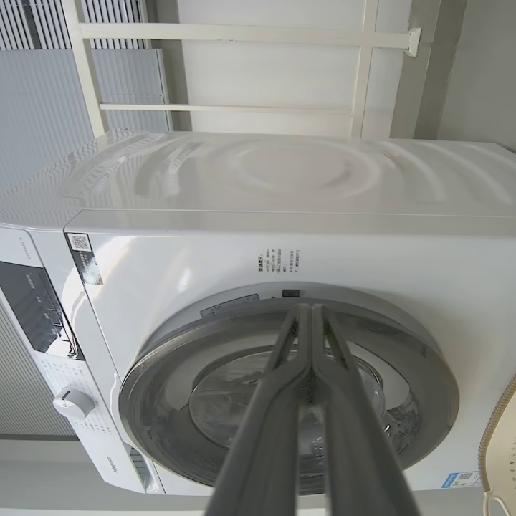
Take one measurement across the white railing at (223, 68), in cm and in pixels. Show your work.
Physical size ≈ 74.5 cm
Edges: (77, 68), (369, 68)
Size in pixels = 369 - 77 = 292 px
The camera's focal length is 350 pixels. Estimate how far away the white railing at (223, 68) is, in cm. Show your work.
Distance from the camera = focal length * physical size / size in pixels = 350 * 74.5 / 292 = 89.3 cm
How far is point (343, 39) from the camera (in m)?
0.913
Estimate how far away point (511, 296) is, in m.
0.387
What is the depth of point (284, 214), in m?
0.376
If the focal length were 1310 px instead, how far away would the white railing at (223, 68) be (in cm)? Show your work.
Distance from the camera = focal length * physical size / size in pixels = 1310 * 74.5 / 292 = 334.2 cm
